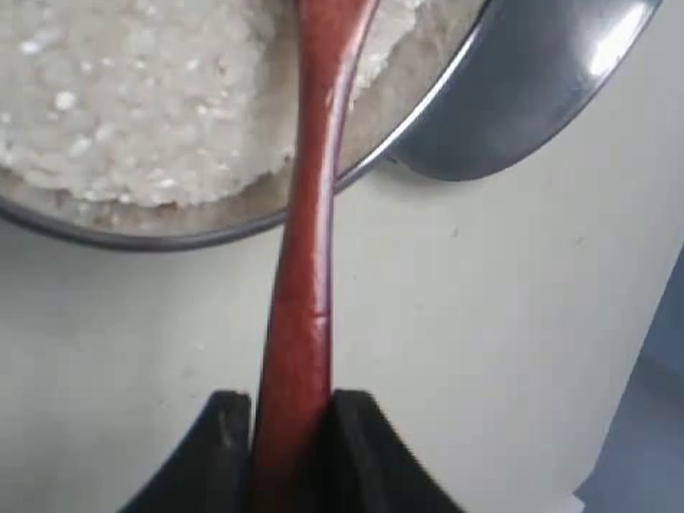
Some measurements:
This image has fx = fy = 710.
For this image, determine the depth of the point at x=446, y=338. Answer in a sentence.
The distance between the camera and the point at x=446, y=338 comes out to 38.3 centimetres.
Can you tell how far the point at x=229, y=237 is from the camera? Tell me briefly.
The point at x=229, y=237 is at a depth of 13.3 centimetres.
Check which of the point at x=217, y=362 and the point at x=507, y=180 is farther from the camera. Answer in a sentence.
Between the point at x=507, y=180 and the point at x=217, y=362, the one that lies farther from the camera is the point at x=507, y=180.
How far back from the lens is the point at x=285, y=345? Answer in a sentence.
The photo places the point at x=285, y=345 at a depth of 10.8 centimetres.
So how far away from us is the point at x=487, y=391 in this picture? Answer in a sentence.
As far as I can tell, the point at x=487, y=391 is 46.5 centimetres from the camera.
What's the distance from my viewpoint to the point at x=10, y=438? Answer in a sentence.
The camera sees the point at x=10, y=438 at a depth of 20.7 centimetres.
